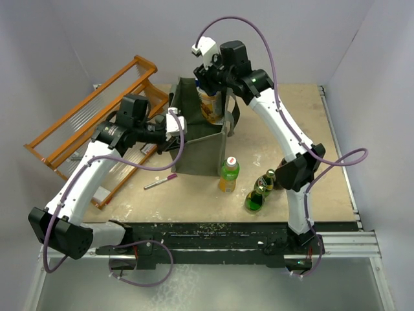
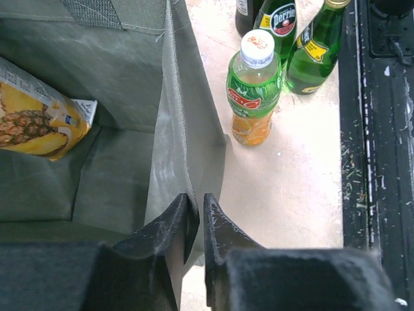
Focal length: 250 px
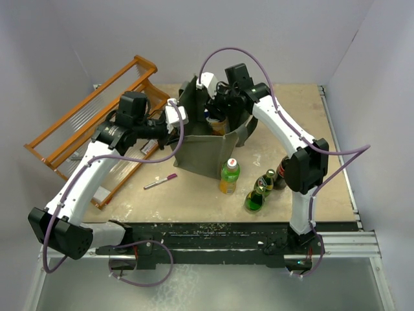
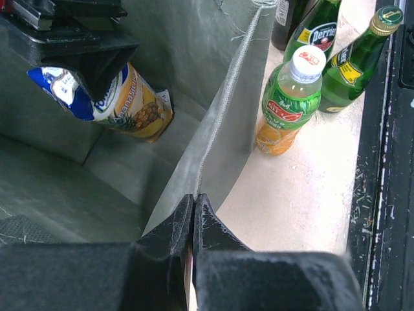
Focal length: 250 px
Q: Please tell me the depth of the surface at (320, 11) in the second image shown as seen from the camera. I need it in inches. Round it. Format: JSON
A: {"value_in": 12}
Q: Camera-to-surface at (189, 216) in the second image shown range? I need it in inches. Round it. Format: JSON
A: {"value_in": 5}
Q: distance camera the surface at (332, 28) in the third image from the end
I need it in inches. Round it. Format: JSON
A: {"value_in": 12}
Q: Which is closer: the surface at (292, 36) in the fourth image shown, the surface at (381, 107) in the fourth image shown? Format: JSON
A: {"value": "surface at (292, 36) in the fourth image shown"}
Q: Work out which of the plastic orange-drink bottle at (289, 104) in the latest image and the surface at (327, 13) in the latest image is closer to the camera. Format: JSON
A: {"value": "plastic orange-drink bottle at (289, 104) in the latest image"}
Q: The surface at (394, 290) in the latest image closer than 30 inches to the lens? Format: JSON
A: {"value": true}
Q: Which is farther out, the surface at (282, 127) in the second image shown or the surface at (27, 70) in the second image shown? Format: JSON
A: {"value": "surface at (282, 127) in the second image shown"}
